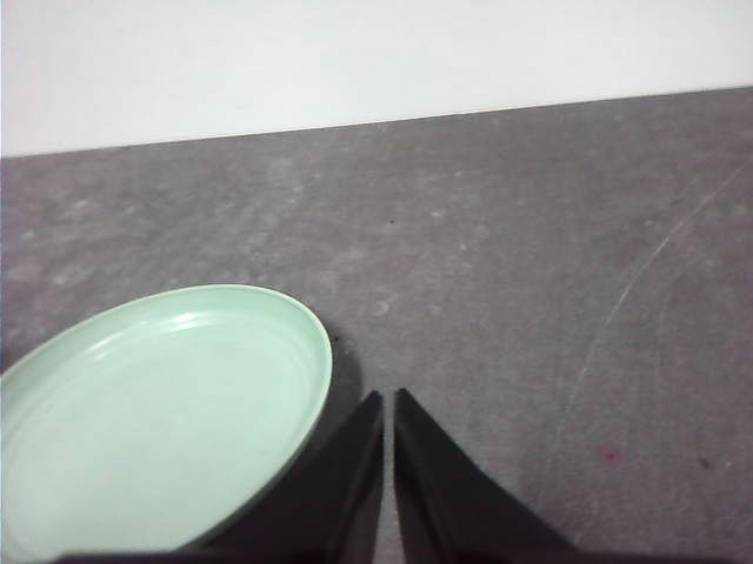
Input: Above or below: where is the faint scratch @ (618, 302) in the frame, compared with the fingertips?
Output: above
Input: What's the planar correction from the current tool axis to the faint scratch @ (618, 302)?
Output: 14.3 cm right, 6.0 cm down
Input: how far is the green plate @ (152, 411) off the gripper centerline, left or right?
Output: 13.3 cm left
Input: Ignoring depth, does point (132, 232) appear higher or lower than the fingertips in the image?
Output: higher
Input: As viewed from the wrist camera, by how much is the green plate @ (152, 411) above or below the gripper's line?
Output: 10.7 cm down
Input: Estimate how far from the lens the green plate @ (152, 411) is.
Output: approximately 30.2 cm
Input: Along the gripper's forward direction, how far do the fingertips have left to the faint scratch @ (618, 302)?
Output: approximately 19.8 cm
